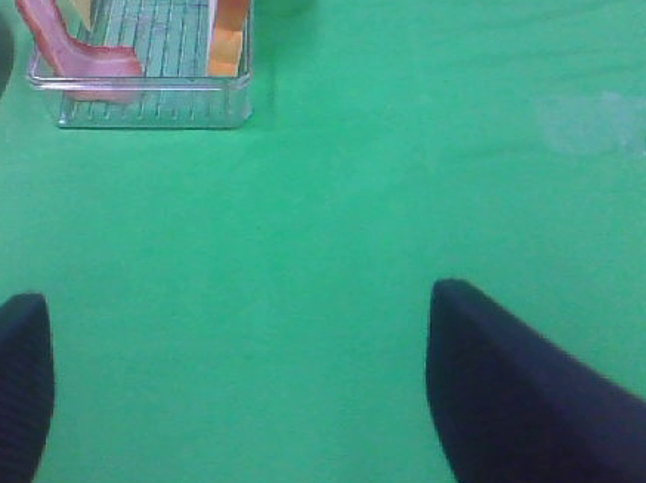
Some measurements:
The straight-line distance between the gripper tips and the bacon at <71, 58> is 37.3 centimetres.
